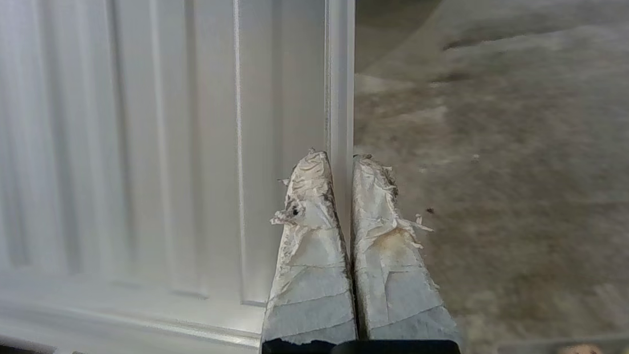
Along the camera's viewing axis, the point at (596, 251) is 662 mm out.
Of the point at (552, 345) and the point at (398, 87), the one nearer the lens is the point at (552, 345).
Relative to the camera, the point at (540, 33) sits at a depth of 867 mm.
The z-distance from the camera to the point at (466, 5) is 944 mm.
distance from the point at (540, 33) to the point at (516, 43) is roughly 58 mm
